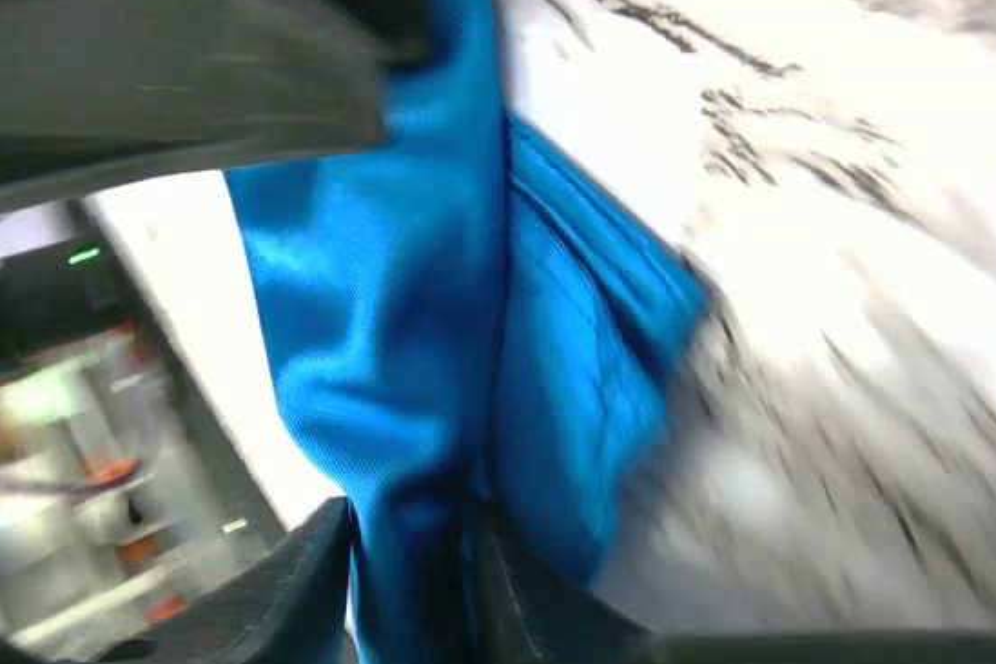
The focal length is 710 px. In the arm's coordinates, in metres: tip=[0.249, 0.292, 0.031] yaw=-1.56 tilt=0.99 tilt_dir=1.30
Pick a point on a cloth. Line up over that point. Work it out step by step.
Cloth: pixel (476, 323)
Where the gripper would land: (483, 477)
Offset right in the picture ≈ 0.009 m
Offset up in the picture ≈ 0.046 m
Picture right, in the arm's axes = (cos(yaw), sin(yaw)) = (cos(-1.56), sin(-1.56)) = (0.011, -1.000)
Picture up, in the arm's axes = (-sin(yaw), cos(yaw)) = (1.000, 0.011)
Move = offset right · picture right + offset up · picture up = 0.009 · (0.011, -1.000) + 0.046 · (1.000, 0.011) = (0.046, -0.008) m
Target = tip + move = (0.249, 0.292) + (0.046, -0.008) = (0.295, 0.284) m
Length of the move = √(0.046² + (-0.008)²) = 0.047 m
Already lined up (within 0.02 m)? 0.047 ≥ 0.02, so no
